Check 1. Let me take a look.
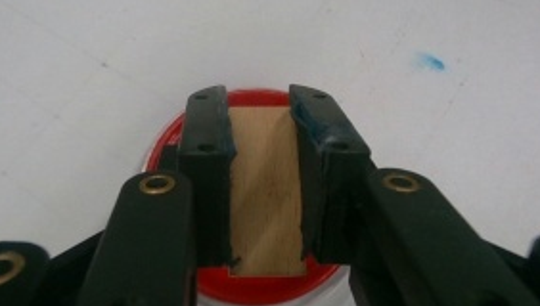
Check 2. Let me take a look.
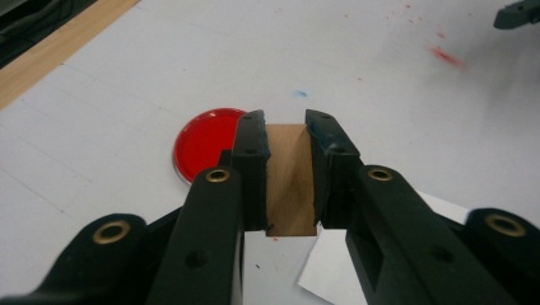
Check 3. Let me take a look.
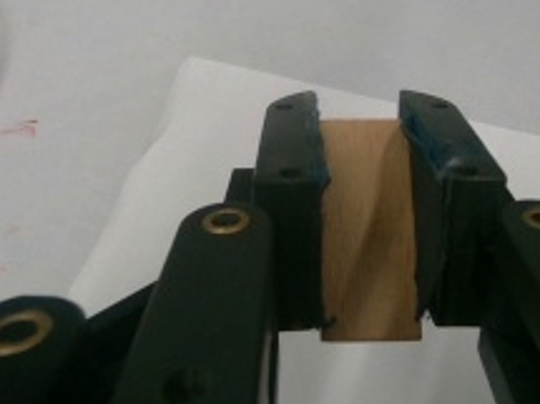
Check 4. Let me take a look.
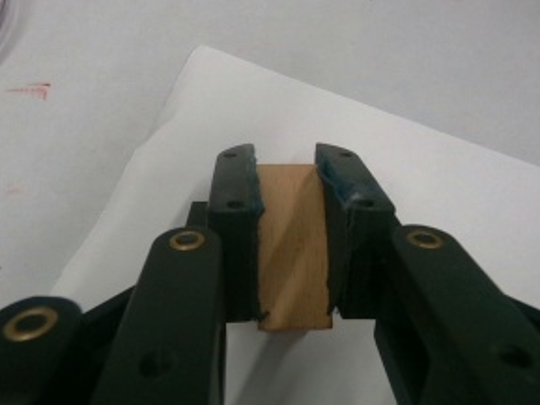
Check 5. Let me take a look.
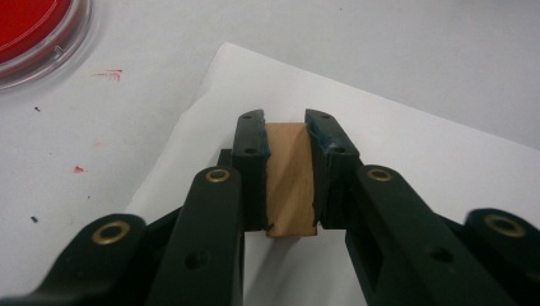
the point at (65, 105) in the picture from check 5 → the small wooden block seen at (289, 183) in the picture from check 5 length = 10 cm.
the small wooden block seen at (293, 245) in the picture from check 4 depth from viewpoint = 9 cm.
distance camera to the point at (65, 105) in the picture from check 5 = 11 cm.
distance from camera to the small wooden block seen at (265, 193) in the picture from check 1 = 10 cm.
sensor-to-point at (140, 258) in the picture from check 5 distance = 6 cm.
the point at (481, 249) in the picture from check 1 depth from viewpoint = 6 cm.
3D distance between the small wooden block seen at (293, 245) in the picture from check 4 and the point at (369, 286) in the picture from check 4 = 2 cm.
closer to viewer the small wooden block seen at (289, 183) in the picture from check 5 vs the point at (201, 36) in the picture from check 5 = The small wooden block seen at (289, 183) in the picture from check 5.
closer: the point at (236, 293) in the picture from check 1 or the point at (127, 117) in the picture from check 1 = The point at (236, 293) in the picture from check 1.
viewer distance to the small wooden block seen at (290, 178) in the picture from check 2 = 9 cm.
